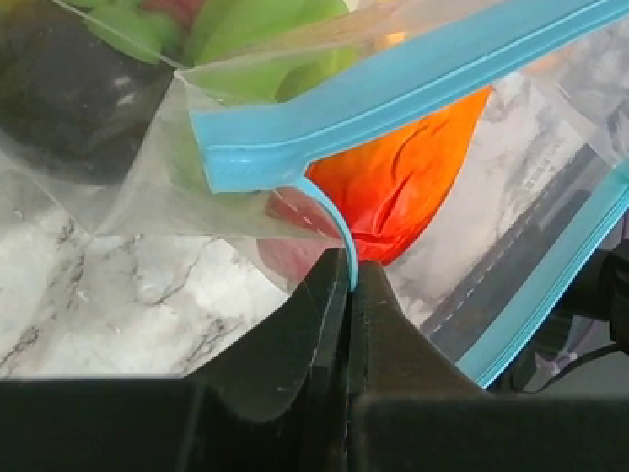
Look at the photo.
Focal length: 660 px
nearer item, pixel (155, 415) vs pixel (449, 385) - pixel (155, 415)
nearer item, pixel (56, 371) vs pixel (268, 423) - pixel (268, 423)
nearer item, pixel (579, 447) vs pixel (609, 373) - pixel (579, 447)
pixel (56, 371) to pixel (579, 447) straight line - 30.1 centimetres
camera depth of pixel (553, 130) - 58.4 centimetres
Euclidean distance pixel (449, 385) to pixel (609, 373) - 73.3 centimetres
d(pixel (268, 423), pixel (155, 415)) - 1.5 centimetres
